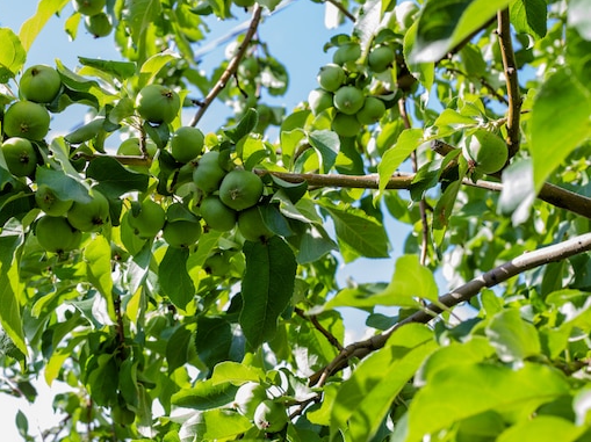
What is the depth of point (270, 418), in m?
1.46
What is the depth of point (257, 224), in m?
1.49
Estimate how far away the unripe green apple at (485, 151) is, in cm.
150.8
